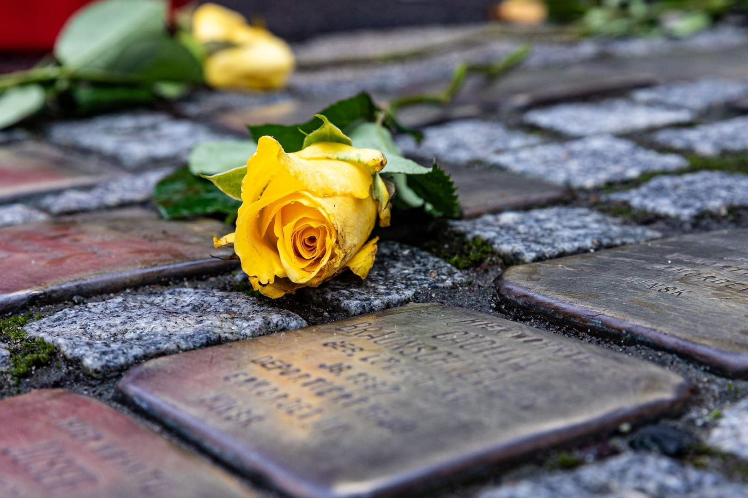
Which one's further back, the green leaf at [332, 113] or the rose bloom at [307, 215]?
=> The green leaf
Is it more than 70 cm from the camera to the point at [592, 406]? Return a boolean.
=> False
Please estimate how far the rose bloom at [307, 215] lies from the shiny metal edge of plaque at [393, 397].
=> 6.3 cm
